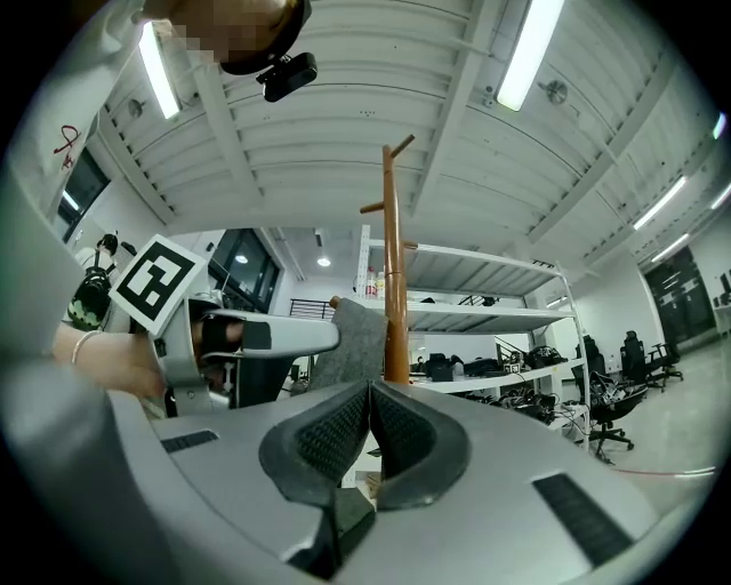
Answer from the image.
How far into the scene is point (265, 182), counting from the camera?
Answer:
1.67m
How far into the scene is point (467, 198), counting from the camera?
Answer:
1.73m
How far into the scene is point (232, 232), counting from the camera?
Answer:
3.70m
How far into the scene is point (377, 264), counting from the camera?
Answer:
1.31m
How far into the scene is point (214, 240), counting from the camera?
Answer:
3.04m
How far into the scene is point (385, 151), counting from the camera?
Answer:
0.43m
